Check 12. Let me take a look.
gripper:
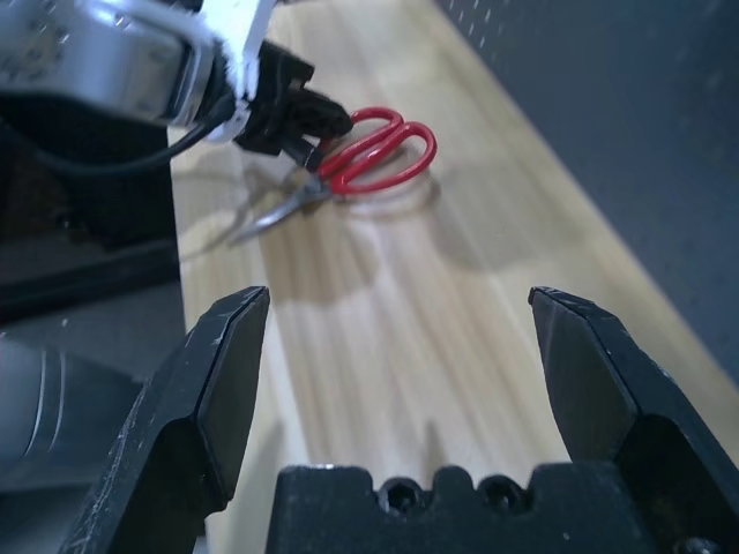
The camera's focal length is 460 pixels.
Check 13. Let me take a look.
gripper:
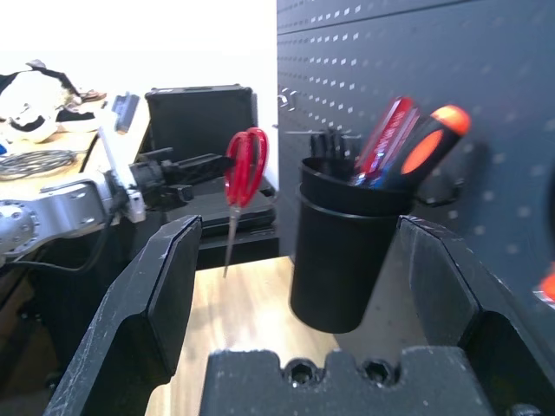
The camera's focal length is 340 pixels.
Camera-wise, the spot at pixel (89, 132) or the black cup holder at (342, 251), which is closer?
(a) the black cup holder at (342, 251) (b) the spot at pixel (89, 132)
a
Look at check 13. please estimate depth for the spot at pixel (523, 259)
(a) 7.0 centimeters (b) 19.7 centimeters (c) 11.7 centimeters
b
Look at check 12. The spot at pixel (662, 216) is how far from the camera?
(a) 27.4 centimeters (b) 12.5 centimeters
a
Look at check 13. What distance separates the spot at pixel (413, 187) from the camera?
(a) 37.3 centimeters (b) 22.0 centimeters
b
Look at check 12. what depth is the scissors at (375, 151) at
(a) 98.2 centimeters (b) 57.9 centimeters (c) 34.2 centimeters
c
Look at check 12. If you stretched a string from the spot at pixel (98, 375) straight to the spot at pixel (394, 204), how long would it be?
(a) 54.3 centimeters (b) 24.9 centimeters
b
